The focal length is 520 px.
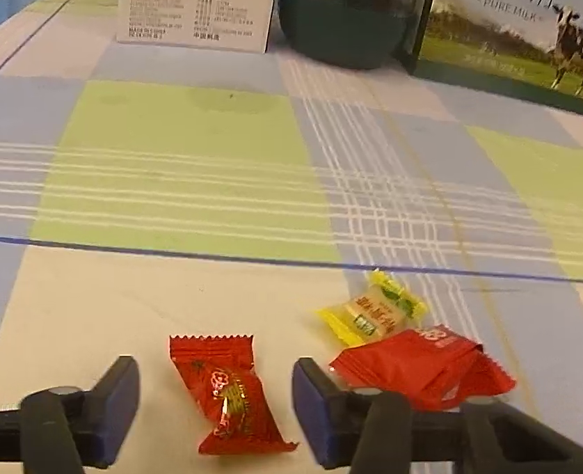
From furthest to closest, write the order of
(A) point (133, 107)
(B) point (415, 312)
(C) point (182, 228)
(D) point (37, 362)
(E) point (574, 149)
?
(E) point (574, 149), (A) point (133, 107), (C) point (182, 228), (B) point (415, 312), (D) point (37, 362)

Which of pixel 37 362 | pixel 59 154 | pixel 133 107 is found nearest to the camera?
pixel 37 362

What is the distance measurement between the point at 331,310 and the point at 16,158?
0.626 ft

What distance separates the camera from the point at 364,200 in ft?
0.960

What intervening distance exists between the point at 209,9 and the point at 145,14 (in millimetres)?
55

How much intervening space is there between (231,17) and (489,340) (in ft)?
1.092

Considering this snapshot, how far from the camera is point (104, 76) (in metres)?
0.353

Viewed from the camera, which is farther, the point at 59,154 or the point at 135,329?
the point at 59,154

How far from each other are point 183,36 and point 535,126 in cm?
33.3

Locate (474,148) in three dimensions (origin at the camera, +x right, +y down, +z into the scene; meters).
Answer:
(0.141, -0.067, 0.378)

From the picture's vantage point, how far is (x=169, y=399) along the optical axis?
175 mm

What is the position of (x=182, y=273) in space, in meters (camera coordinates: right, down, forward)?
(-0.047, 0.016, 0.223)

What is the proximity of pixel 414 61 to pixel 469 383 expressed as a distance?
357 mm

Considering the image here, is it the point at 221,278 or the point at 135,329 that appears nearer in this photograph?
the point at 135,329

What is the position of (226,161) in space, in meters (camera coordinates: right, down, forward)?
(-0.037, -0.044, 0.295)

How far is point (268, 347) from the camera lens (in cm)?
20.3

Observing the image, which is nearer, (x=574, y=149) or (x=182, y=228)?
(x=182, y=228)

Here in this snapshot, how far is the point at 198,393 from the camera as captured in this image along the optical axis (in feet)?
0.547

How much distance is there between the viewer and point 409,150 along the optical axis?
0.350 m

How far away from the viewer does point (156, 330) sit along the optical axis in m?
0.197

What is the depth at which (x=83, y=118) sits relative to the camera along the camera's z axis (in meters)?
0.302

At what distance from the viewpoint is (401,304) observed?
8.68 inches

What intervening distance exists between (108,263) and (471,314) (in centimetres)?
17.1
